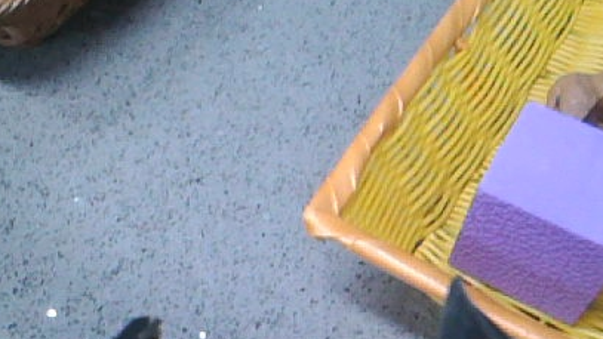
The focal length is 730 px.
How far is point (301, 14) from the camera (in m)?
0.481
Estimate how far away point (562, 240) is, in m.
0.287
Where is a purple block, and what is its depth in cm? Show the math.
Location: (547, 234)
Opposite edges: (515, 298), (595, 128)
Size in pixels = √((595 - 515)² + (298 - 128)²) = 188 px
True size ≈ 8.1 cm
Distance from the camera = focal length · true size / size in pixels = 730 · 8.1 / 188 = 31.5 cm
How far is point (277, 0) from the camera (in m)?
0.490
